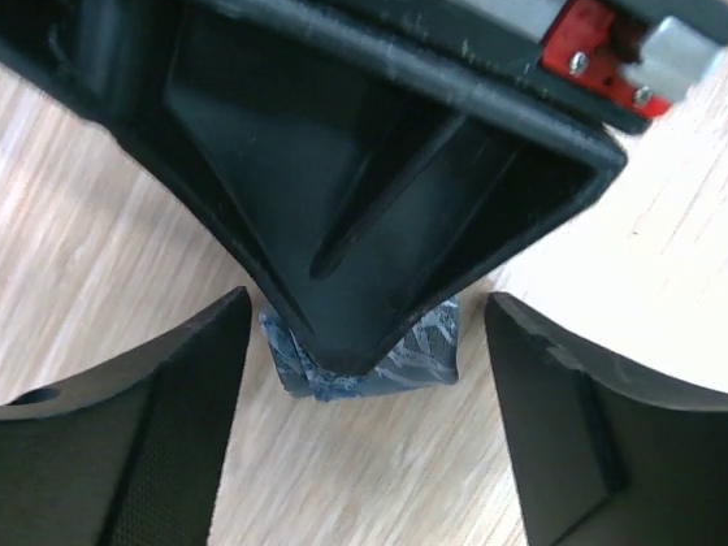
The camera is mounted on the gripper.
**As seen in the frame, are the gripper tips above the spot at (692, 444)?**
Yes

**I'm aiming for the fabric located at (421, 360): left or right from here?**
Right

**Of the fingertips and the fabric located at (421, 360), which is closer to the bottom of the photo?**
The fabric located at (421, 360)

